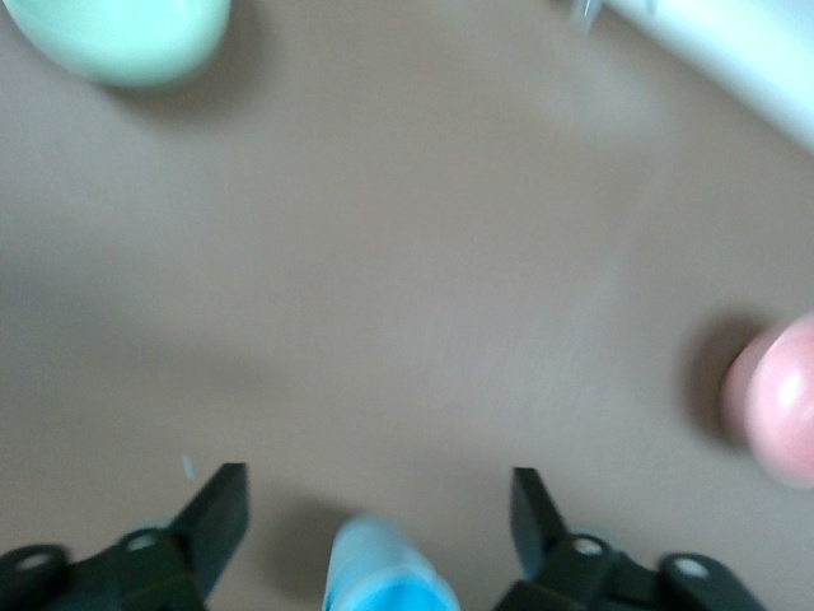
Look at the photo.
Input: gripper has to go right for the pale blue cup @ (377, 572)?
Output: Nope.
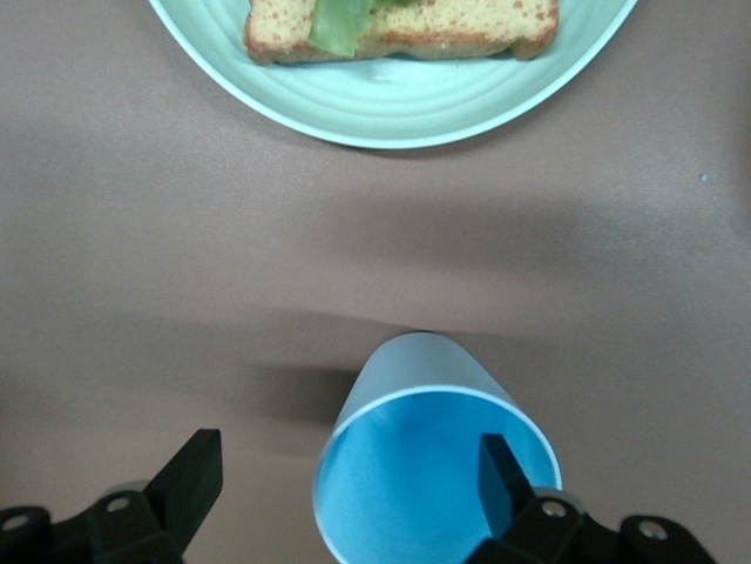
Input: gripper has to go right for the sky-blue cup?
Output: Yep.
